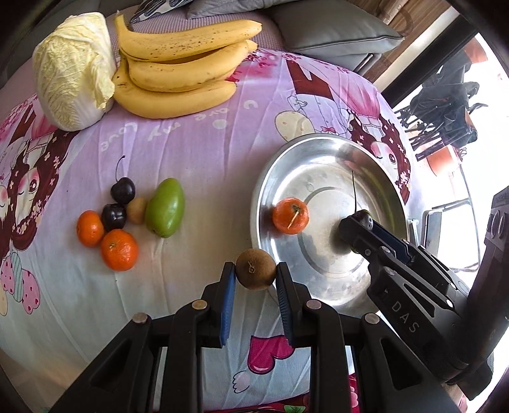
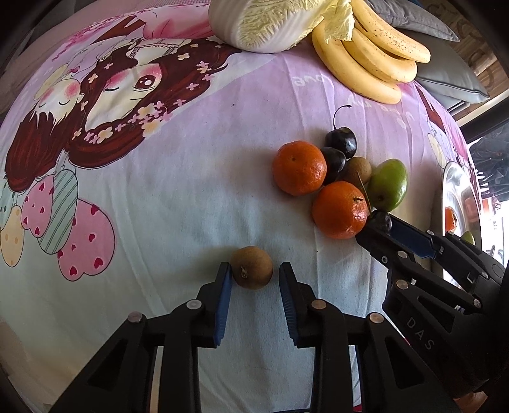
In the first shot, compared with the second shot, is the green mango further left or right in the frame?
left

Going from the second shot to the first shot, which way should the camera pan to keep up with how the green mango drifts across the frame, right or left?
left

